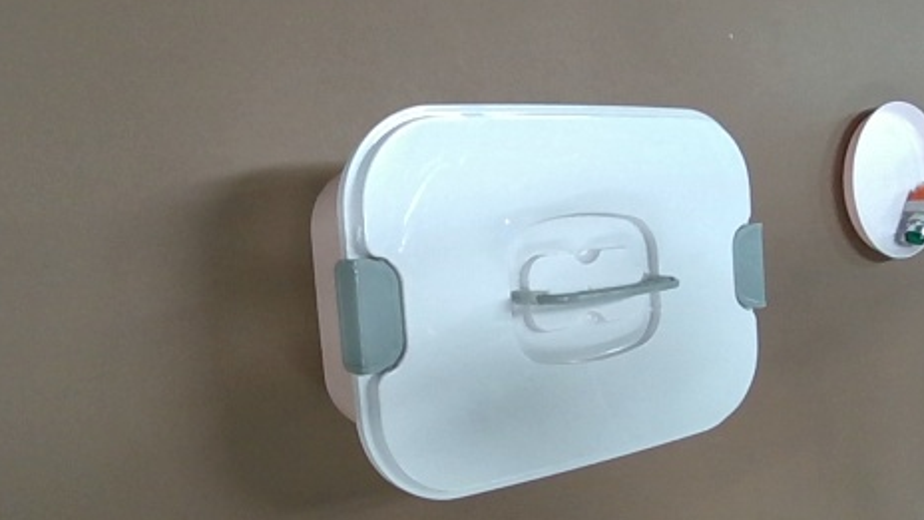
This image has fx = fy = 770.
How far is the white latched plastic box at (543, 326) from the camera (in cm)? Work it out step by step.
True size: about 23.6 cm
Opposite edges: (525, 106), (556, 474)
Apparent size = sqrt((556 - 525)^2 + (474 - 106)^2) = 369 px
Distance = focal length * true size / apparent size = 770 * 23.6 / 369 = 49.2 cm
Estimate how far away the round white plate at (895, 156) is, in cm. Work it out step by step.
True size: about 18.1 cm
Opposite edges: (874, 248), (913, 106)
Apparent size = sqrt((913 - 874)^2 + (248 - 106)^2) = 147 px
Distance = focal length * true size / apparent size = 770 * 18.1 / 147 = 94.8 cm
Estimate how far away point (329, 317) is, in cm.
52.1
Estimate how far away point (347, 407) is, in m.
0.542
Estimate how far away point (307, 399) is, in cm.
57.8
